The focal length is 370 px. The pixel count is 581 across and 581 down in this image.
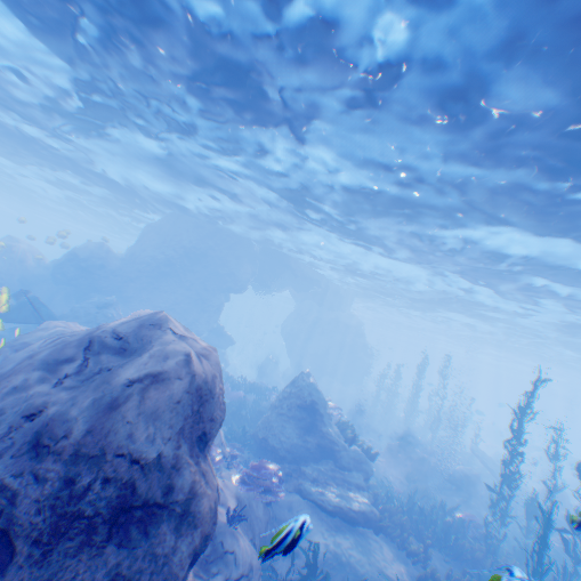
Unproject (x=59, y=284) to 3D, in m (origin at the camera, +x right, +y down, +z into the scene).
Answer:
(-16.59, -0.41, 25.60)

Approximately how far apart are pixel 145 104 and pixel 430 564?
1886 centimetres

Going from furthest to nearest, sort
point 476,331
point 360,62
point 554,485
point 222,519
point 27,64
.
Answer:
1. point 476,331
2. point 554,485
3. point 27,64
4. point 360,62
5. point 222,519

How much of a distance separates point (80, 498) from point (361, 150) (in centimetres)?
1211

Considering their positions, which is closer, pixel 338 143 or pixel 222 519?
pixel 222 519

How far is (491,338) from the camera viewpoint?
43.4 metres

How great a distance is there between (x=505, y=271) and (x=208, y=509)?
65.4ft

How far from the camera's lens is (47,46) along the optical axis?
11.9 meters

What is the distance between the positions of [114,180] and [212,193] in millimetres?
8765

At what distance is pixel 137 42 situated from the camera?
413 inches

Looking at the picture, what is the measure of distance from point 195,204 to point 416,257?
587 inches

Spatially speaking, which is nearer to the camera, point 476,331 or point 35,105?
point 35,105

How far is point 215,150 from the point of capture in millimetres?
15864

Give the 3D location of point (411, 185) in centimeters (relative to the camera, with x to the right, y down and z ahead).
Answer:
(449, -391, 1394)

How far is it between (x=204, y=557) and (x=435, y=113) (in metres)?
11.7

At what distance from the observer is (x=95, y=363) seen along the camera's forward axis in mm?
5763

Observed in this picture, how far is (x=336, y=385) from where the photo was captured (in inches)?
1416

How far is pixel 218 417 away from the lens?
242 inches

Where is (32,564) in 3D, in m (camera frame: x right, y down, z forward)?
(-2.79, 2.96, 3.76)

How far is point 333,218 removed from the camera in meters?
19.8

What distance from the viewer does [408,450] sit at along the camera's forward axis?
822 inches

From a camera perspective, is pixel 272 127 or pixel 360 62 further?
pixel 272 127

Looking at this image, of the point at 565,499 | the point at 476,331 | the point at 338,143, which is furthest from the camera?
the point at 476,331
